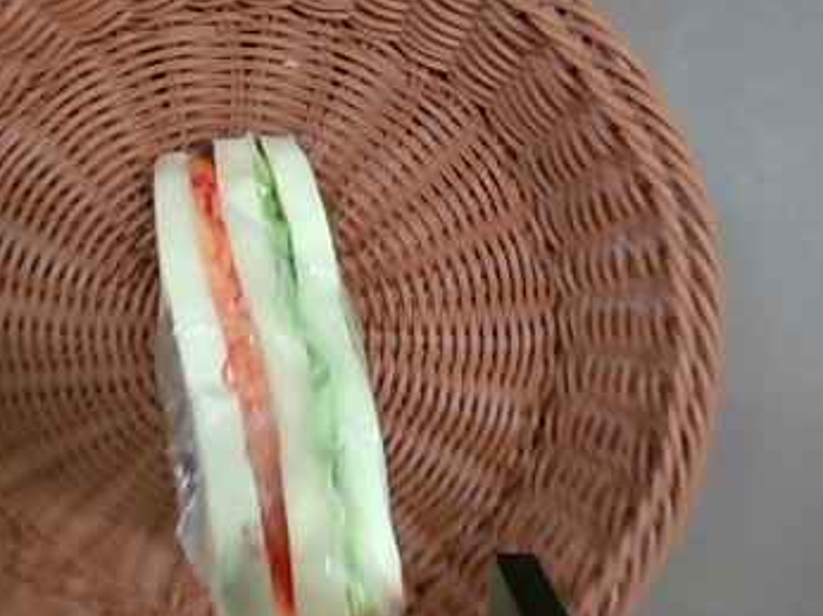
How far to go forward till I'm level with the sandwich seen at x=296, y=550? No need to be exact. 58mm
Side of the sandwich seen at x=296, y=550 with respect to the end effector: left or right? right
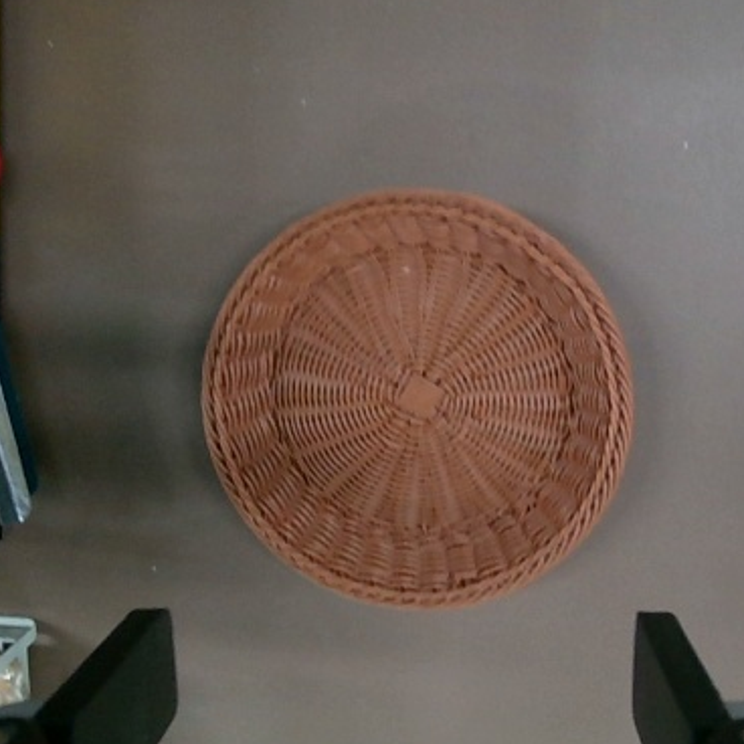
How far to go forward till I'm level with the reddish-brown wicker basket seen at x=419, y=391? No need to be exact. 409mm
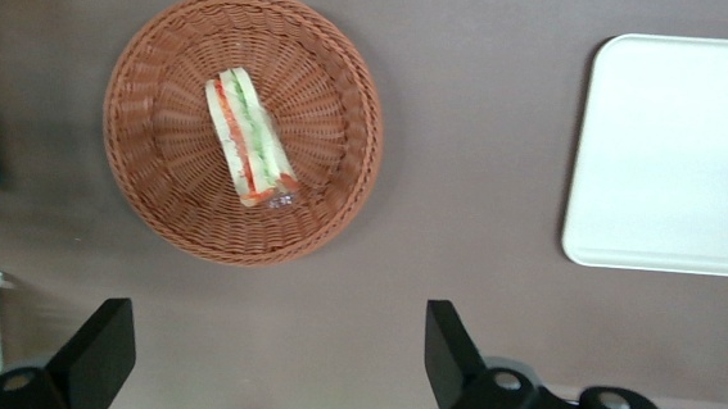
How far to go forward till I'm level with the basket seen at x=307, y=69? No need to be exact. 394mm
